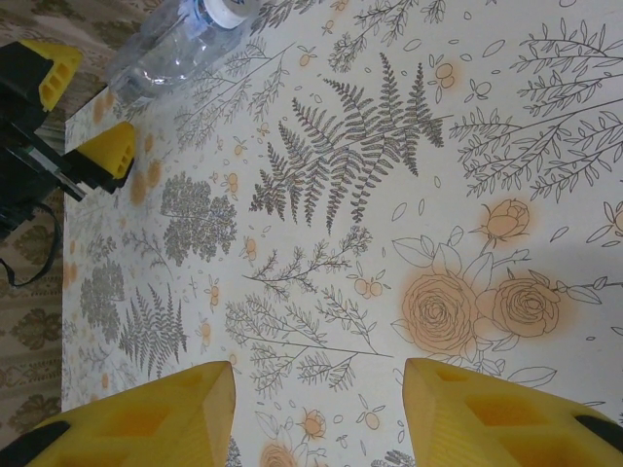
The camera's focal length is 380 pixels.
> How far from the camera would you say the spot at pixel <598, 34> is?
6.1 inches
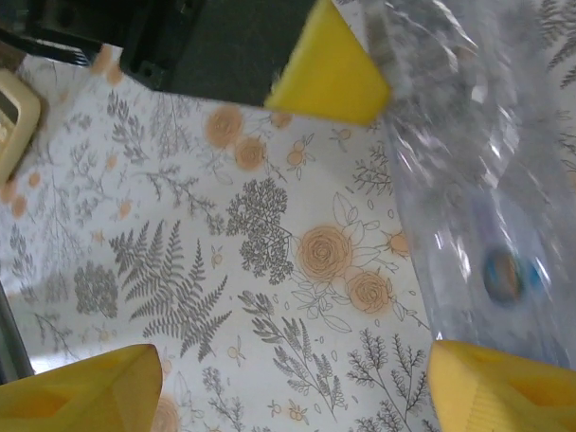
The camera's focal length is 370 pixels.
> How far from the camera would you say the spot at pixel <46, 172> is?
17.0 inches
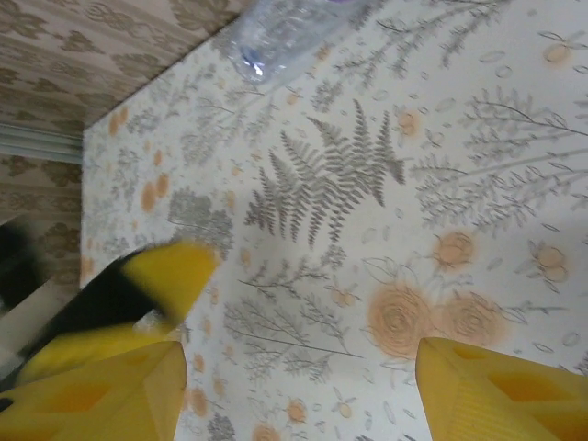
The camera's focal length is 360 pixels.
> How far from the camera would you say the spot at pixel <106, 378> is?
2.8 inches
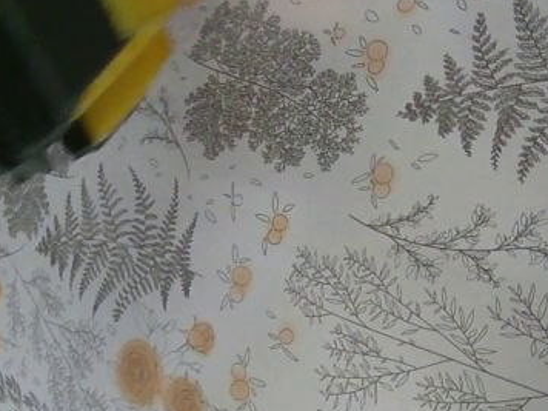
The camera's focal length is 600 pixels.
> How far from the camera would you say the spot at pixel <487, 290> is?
9.8 inches
